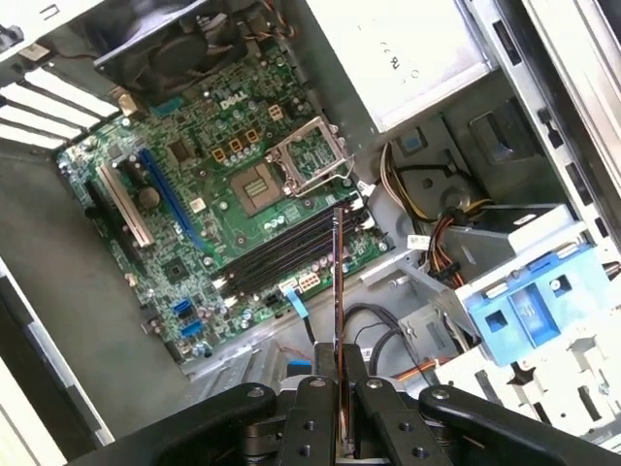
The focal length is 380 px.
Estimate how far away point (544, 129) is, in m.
0.22
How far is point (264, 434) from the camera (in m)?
0.10
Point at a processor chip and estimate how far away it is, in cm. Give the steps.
Position in the image: (255, 186)
Endpoints: (246, 170), (267, 206)
Size in the image = √((267 - 246)² + (206 - 170)²) = 42 px
True size ≈ 4.0 cm
Distance from the camera = focal length × true size / size in the image = 380 × 4.0 / 42 = 36.2 cm
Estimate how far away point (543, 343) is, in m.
0.23
